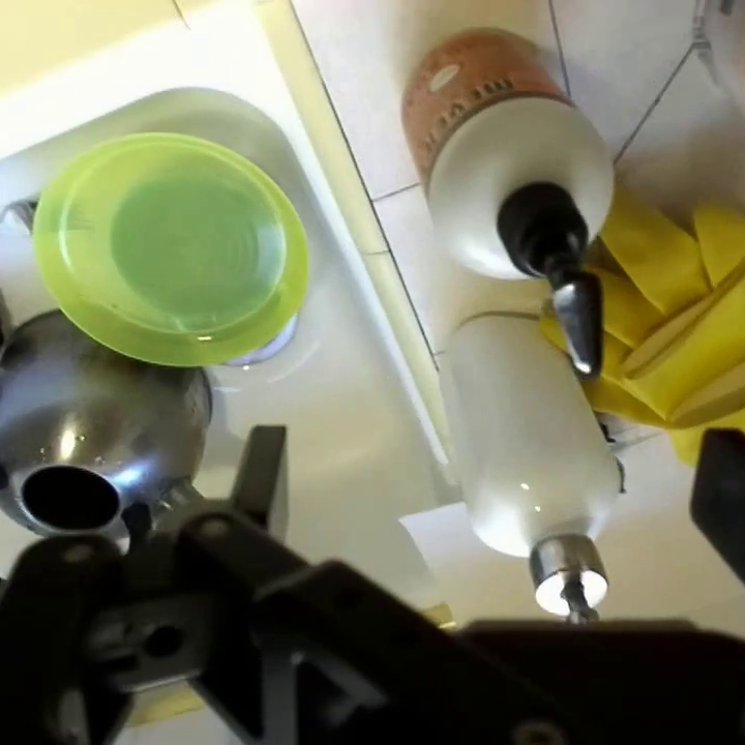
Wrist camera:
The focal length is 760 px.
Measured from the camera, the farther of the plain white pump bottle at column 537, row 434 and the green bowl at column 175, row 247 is the green bowl.
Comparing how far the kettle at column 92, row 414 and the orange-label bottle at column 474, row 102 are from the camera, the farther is the kettle.
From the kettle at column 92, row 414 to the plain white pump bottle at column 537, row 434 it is 14 in.
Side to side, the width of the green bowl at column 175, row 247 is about 7 in.
